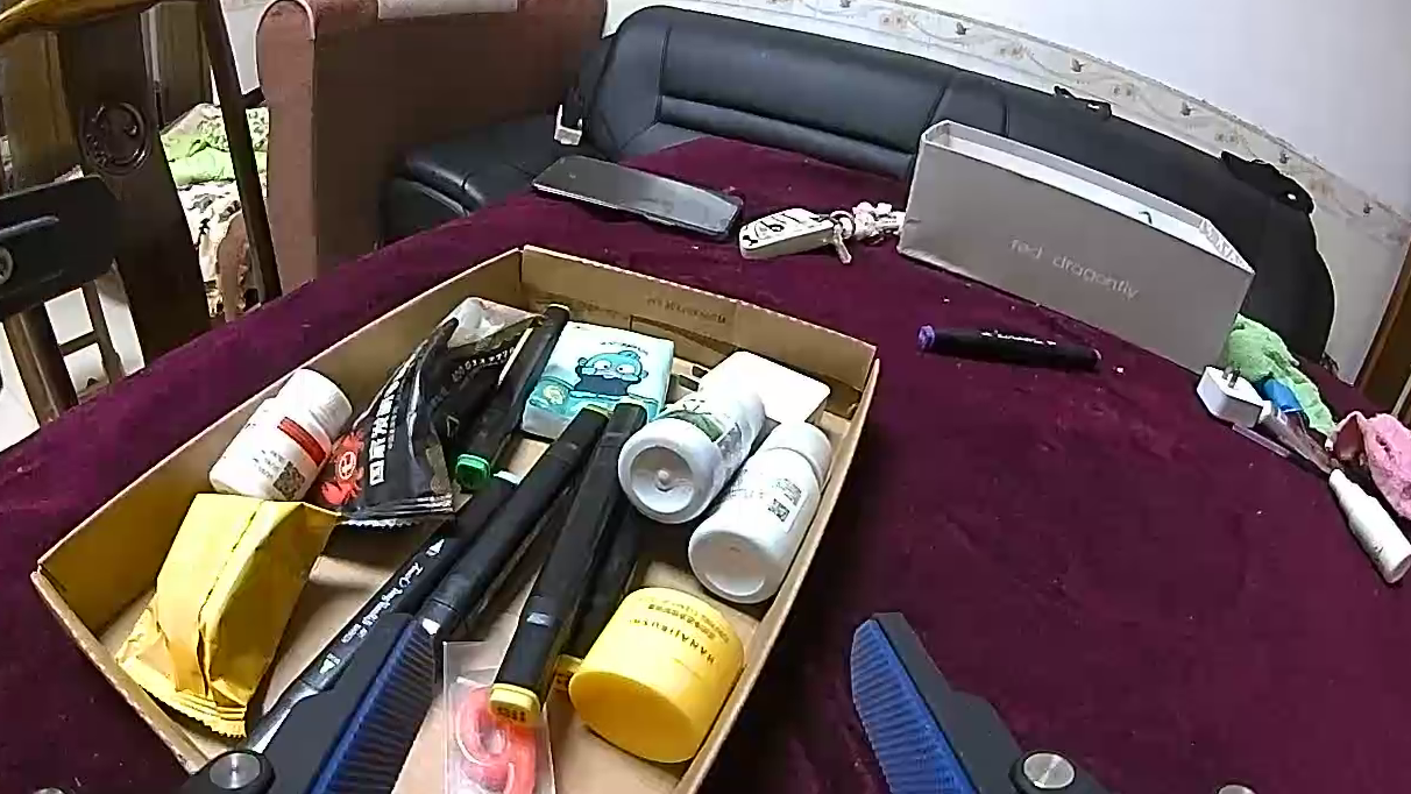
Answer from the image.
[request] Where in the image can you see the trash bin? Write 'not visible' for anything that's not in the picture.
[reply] not visible
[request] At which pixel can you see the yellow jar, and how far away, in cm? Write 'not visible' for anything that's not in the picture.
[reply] column 658, row 673, 17.2 cm
